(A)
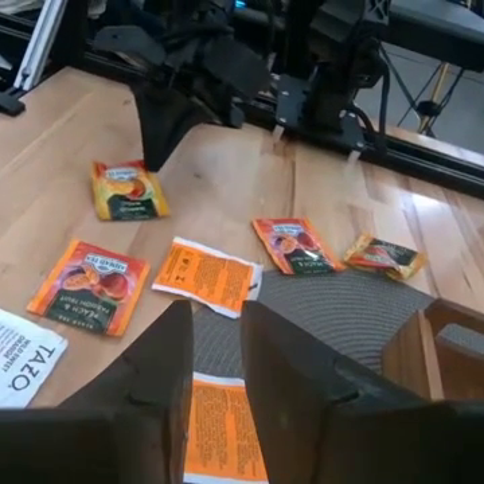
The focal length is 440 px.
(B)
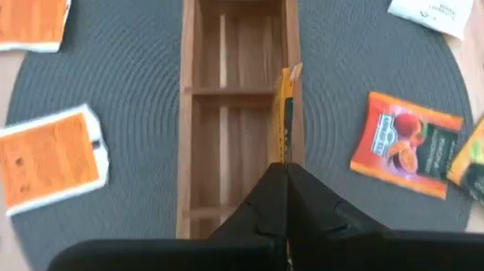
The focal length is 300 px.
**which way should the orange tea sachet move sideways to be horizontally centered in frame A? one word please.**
right

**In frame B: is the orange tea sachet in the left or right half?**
right

